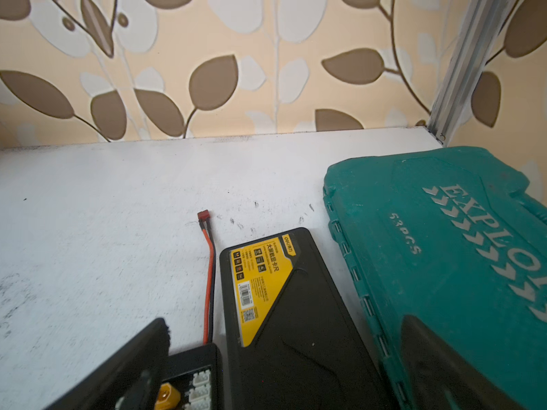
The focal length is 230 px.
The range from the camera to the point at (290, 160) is 370 mm.
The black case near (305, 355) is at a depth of 149 mm.
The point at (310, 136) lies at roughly 427 mm from the camera.
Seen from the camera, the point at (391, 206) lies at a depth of 200 mm.
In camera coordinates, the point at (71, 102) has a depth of 428 mm.
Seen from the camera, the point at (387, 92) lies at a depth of 432 mm.
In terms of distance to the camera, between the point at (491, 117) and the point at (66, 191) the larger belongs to the point at (66, 191).
